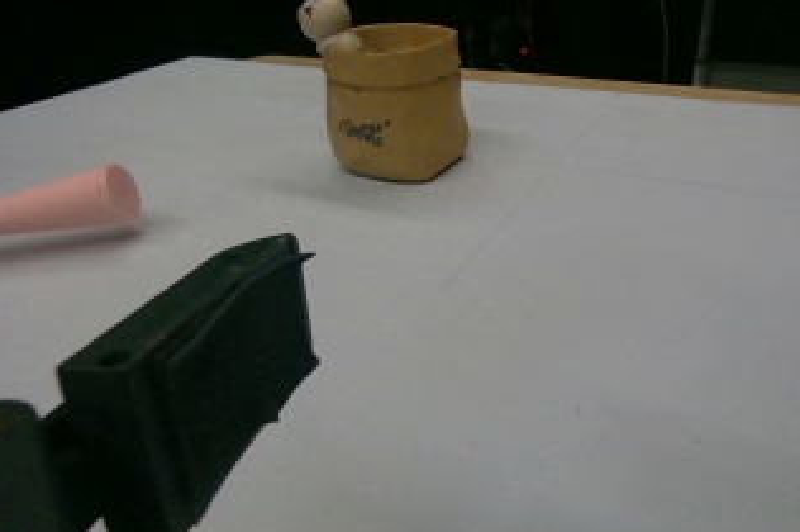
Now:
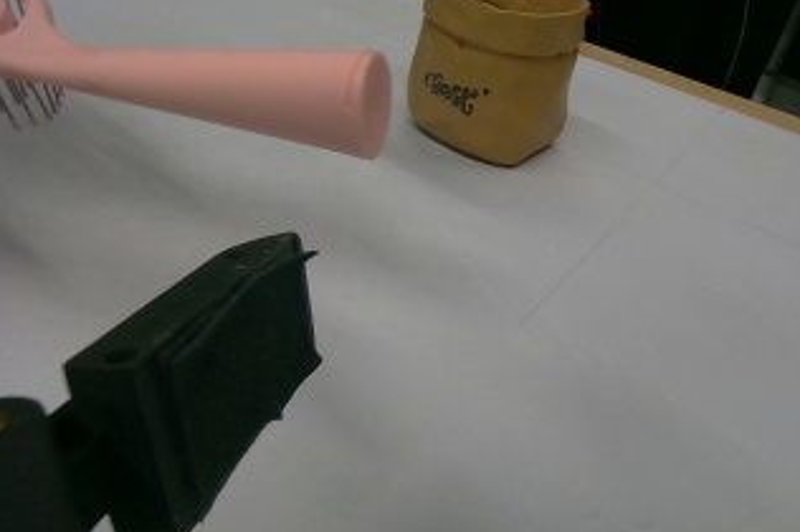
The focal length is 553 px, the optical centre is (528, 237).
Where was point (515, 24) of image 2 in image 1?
[393, 62]
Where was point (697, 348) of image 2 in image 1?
[590, 274]
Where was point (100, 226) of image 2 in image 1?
[88, 300]
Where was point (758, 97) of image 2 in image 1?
[695, 84]
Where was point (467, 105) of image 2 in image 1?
[376, 138]
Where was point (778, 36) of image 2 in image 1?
[699, 27]
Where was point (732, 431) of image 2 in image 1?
[618, 324]
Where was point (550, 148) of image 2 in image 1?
[462, 159]
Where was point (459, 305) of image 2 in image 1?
[388, 288]
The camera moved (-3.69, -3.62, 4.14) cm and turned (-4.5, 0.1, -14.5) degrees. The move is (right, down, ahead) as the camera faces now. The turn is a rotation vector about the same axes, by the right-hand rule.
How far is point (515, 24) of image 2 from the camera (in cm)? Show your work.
Same point in image 1: (393, 62)
Lens distortion: small
Corrected for the turn = (393, 62) rotated by (4.5, -0.1, 14.5) degrees = (443, -16)
Shift in x = 443 - 515 = -72 px
Pixels from centre = 443 - 528 = -85 px
Depth = (focal length * move right - pixels from centre * move ahead) / shift = (553 * (-3.69) - (-85) * 4.14) / (-72) = (-2040.57 - (-351.9)) / (-72) = -1688.67 / (-72) = 23.5 cm
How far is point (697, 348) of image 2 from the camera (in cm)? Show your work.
Same point in image 1: (590, 274)
Lens distortion: small
Corrected for the turn = (590, 274) rotated by (4.5, -0.1, 14.5) degrees = (583, 245)
Shift in x = 583 - 697 = -114 px
Pixels from centre = 583 - 528 = 55 px
Depth = (focal length * move right - pixels from centre * move ahead) / shift = (553 * (-3.69) - 55 * 4.14) / (-114) = (-2040.57 - 227.7) / (-114) = -2268.27 / (-114) = 19.9 cm
